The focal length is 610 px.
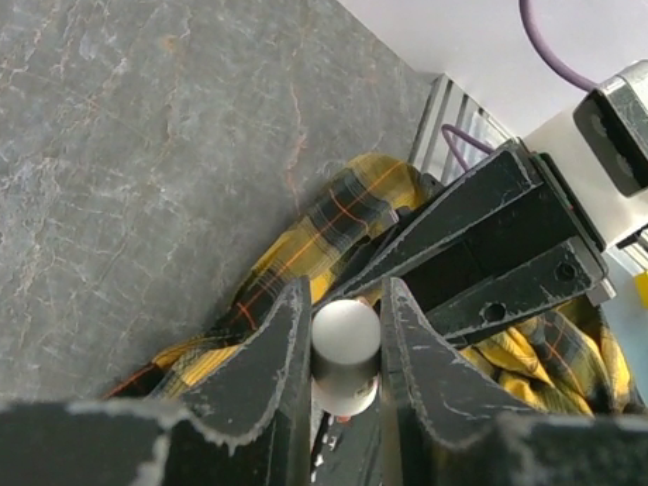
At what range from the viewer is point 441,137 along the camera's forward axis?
740 mm

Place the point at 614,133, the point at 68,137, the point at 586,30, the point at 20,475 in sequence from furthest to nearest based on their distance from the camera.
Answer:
the point at 586,30 > the point at 68,137 > the point at 614,133 > the point at 20,475

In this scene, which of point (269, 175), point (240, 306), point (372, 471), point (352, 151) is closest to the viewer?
point (240, 306)

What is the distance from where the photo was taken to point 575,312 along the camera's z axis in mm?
610

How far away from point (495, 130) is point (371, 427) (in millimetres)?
497

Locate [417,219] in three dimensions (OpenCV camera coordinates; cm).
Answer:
(4.1, -1.1, 26.2)

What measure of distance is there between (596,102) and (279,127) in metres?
0.394

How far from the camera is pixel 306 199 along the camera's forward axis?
0.560 meters

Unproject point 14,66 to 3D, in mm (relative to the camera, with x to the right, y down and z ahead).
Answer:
(-222, -127, 442)

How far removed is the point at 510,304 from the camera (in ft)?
0.811

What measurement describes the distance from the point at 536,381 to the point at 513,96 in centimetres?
41.7

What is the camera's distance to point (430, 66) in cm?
80.5

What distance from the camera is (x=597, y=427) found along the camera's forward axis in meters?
0.033

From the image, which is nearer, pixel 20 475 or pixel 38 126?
pixel 20 475

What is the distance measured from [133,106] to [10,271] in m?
0.169

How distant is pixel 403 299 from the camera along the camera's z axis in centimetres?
12.3

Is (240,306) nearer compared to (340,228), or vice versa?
(240,306)

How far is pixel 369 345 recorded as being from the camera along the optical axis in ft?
0.397

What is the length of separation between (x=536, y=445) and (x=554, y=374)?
55.9cm

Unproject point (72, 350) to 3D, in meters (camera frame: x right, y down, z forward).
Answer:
(-0.153, 0.065, 0.385)

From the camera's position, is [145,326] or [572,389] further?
[572,389]

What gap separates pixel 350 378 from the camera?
0.124m

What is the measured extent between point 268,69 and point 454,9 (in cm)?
28.5
